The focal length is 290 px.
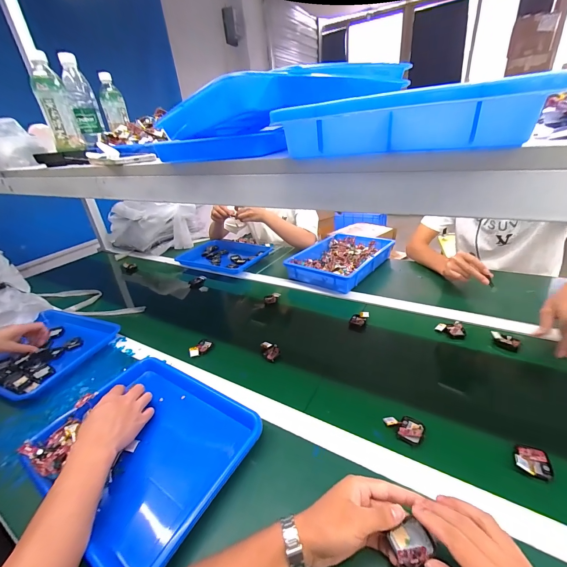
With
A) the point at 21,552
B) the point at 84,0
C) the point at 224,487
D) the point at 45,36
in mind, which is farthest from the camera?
the point at 84,0

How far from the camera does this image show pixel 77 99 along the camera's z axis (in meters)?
0.654

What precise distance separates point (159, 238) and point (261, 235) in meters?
0.444

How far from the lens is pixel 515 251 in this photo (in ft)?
2.948

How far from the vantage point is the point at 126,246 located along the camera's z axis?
1314mm

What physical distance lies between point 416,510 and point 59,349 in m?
0.786

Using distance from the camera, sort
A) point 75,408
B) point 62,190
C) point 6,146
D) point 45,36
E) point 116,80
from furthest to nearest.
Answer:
point 116,80 → point 45,36 → point 6,146 → point 62,190 → point 75,408

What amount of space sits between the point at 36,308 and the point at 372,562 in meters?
0.975

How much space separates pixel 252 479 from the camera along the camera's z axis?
1.381 ft

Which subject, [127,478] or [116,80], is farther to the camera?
[116,80]

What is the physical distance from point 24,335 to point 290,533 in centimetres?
75.6

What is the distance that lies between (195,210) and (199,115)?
0.958m

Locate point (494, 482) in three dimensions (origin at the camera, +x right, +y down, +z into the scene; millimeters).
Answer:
(294, 277, 400)

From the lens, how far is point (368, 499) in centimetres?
33.0

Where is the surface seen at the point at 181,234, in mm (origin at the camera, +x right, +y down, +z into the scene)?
(-436, -211, 1224)

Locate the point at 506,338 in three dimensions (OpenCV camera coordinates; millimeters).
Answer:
(474, 116, 609)

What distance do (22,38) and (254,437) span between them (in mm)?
1398

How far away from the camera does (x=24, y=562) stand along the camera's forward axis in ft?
0.982

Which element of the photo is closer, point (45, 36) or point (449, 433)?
point (449, 433)

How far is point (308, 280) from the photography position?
90.0 centimetres

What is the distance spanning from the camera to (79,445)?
390 millimetres

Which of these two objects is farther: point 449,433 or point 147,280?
point 147,280

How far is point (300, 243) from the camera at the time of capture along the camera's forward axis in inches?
43.73
